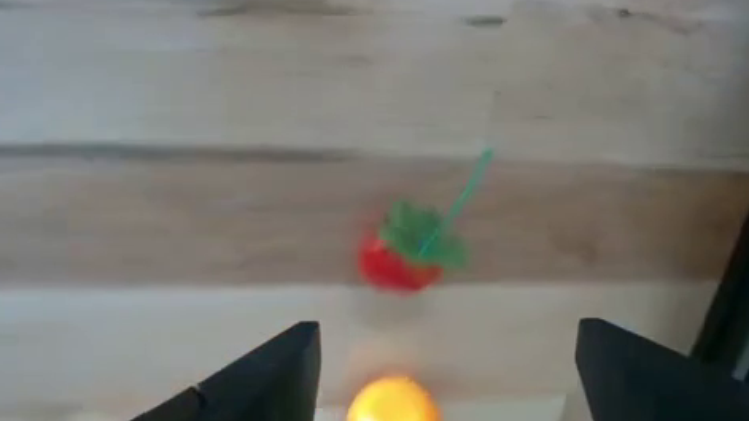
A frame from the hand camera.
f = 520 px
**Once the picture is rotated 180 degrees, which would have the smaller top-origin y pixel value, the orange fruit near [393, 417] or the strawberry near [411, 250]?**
The orange fruit

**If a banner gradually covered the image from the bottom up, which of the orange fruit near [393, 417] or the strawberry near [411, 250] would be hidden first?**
The orange fruit

